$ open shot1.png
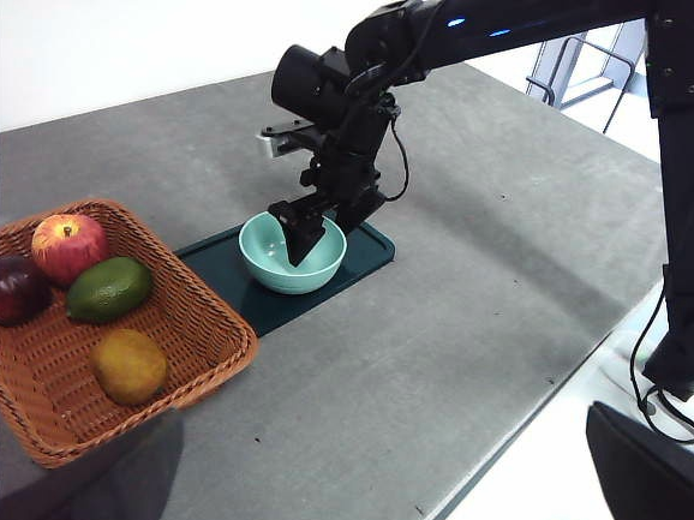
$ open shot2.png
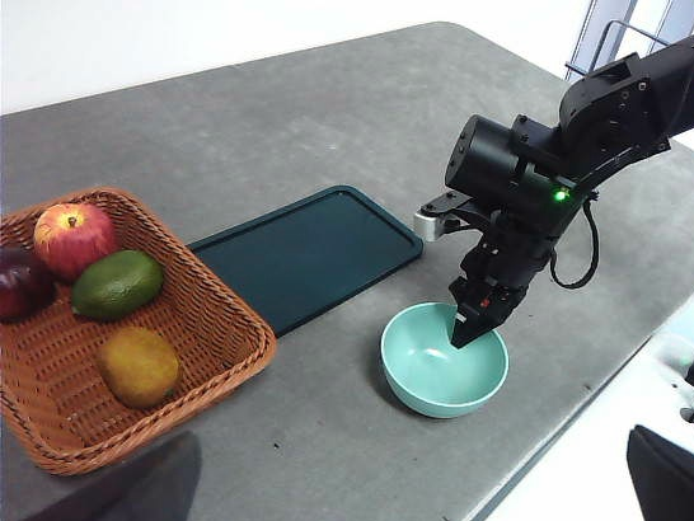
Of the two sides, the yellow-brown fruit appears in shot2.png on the left.
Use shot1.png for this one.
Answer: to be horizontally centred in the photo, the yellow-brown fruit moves right.
